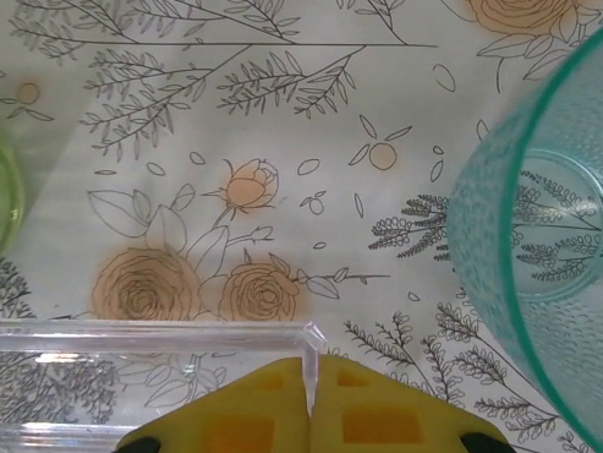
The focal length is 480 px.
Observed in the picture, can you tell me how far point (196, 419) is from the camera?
0.232 ft

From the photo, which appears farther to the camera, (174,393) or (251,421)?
(174,393)

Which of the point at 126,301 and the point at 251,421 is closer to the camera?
the point at 251,421

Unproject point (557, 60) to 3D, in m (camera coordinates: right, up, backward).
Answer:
(0.086, 0.056, -0.157)

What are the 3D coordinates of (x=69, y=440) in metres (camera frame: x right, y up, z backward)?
(-0.080, -0.073, -0.167)

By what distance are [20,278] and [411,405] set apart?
159 mm

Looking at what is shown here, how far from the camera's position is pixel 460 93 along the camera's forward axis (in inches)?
6.30

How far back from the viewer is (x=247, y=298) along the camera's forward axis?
0.553ft

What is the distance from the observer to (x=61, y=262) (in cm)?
17.5

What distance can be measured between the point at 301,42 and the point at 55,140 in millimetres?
97

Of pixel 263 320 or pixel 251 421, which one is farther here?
pixel 263 320

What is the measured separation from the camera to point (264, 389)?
0.08 metres

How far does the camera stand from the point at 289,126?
0.17m

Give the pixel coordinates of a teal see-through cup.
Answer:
(593,240)

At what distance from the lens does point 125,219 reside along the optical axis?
0.564ft

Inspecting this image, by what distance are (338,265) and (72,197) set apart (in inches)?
3.91

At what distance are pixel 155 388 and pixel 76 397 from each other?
0.03 meters

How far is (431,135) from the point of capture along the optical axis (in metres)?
0.16
